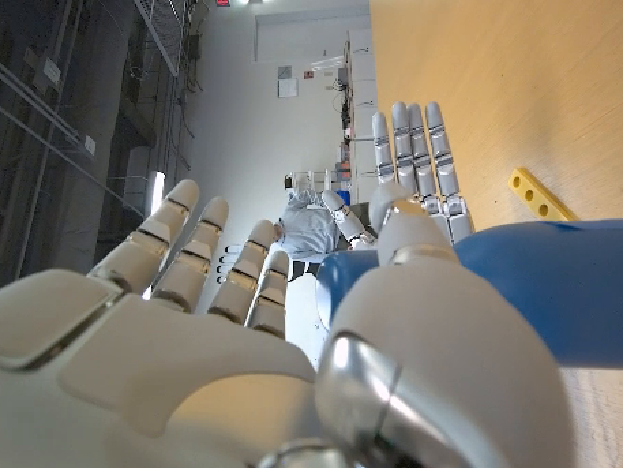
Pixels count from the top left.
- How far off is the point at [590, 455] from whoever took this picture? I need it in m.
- 0.35 metres
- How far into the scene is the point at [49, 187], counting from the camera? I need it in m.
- 2.41 metres
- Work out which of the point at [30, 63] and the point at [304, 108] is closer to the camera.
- The point at [30, 63]
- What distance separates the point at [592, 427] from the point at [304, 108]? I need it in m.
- 4.42 metres
